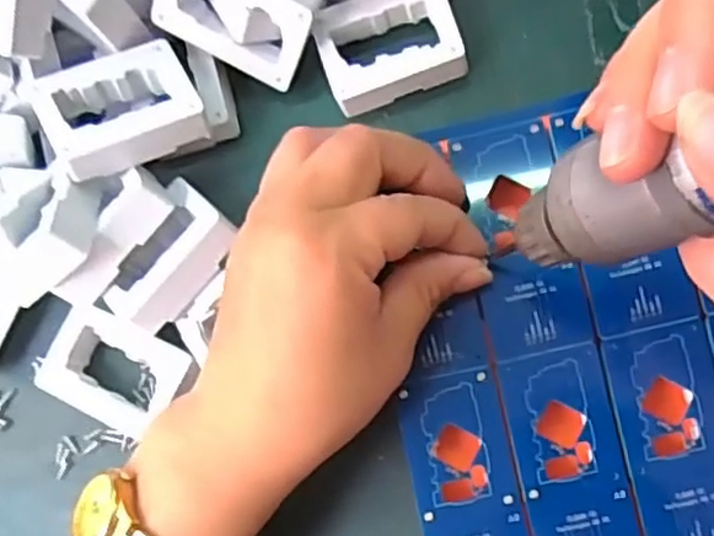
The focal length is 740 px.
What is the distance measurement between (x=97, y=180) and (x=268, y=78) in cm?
7.9

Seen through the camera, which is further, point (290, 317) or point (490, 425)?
point (490, 425)

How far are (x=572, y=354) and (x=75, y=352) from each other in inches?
7.92

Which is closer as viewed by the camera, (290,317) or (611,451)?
(290,317)

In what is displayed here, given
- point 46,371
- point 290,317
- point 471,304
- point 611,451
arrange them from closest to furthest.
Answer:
point 290,317 → point 611,451 → point 471,304 → point 46,371

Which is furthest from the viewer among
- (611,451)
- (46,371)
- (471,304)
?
(46,371)

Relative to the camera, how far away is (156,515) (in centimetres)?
24.2

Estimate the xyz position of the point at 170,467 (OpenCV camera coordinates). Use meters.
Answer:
(-0.059, 0.067, 0.249)

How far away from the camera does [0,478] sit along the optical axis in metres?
0.335

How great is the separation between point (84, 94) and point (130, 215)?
2.01 inches

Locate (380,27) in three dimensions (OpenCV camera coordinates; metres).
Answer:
(0.014, -0.095, 0.331)

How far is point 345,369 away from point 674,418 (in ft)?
0.403

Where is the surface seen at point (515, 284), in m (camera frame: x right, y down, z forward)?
(0.062, 0.007, 0.279)

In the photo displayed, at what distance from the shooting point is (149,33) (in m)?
0.333

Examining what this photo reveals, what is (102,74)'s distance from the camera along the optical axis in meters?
0.322

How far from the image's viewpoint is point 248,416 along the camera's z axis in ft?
0.793

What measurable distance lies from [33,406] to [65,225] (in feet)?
0.303

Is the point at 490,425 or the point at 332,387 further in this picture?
the point at 490,425

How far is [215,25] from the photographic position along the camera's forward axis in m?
0.329

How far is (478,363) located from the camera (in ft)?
0.906

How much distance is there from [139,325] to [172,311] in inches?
0.54

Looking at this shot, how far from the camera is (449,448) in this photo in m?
0.286

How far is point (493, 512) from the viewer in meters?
0.262
